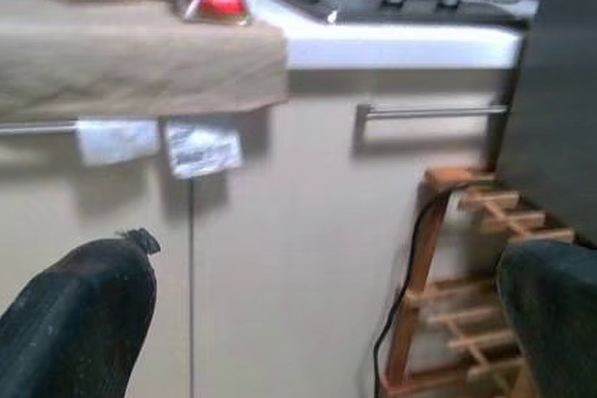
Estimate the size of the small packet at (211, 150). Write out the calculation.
True size ≈ 7.5 cm
Opposite edges: (168, 150), (240, 150)
Size in the image = 240 - 168 = 72 px
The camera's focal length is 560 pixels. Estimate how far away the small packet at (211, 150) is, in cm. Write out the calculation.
Depth = focal length × true size / size in the image = 560 × 7.5 / 72 = 58.3 cm
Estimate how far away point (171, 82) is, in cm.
53.2
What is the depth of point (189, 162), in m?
0.58
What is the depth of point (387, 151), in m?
0.67
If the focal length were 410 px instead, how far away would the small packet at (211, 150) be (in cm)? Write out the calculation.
Depth = focal length × true size / size in the image = 410 × 7.5 / 72 = 42.7 cm
